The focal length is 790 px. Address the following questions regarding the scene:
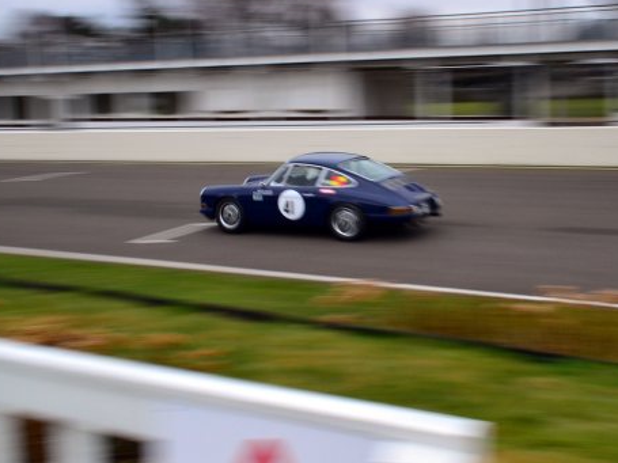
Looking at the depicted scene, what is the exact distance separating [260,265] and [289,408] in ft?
26.1

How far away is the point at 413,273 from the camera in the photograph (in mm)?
9522

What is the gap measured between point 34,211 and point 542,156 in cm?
1246

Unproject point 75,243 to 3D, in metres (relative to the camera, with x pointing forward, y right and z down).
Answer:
(11.85, -3.53, 0.19)

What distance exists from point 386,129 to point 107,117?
63.0ft

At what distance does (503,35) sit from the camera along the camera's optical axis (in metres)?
27.3

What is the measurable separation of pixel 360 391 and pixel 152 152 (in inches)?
837

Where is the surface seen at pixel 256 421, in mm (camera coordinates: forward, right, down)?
(2171, -144, 513)

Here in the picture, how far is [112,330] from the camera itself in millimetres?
6428

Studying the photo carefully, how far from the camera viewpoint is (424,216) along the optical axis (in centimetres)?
1163

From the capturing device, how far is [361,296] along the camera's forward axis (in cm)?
748

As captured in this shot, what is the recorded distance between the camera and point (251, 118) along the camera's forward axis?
3370cm

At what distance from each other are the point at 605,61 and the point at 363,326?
74.4 feet

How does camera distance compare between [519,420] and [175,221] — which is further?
[175,221]

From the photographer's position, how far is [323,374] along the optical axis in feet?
17.8

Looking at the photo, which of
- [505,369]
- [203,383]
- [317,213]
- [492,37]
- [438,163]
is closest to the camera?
[203,383]

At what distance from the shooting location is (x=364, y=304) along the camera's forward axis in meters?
7.22

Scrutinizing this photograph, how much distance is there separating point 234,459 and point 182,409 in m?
0.20

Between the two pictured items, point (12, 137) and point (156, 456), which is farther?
point (12, 137)

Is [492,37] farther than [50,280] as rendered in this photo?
Yes

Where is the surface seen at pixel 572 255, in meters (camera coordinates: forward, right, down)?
(10.36, 3.38, 0.31)

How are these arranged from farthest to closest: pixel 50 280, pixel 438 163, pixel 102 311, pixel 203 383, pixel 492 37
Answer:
pixel 492 37, pixel 438 163, pixel 50 280, pixel 102 311, pixel 203 383

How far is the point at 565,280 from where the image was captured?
9.08 metres
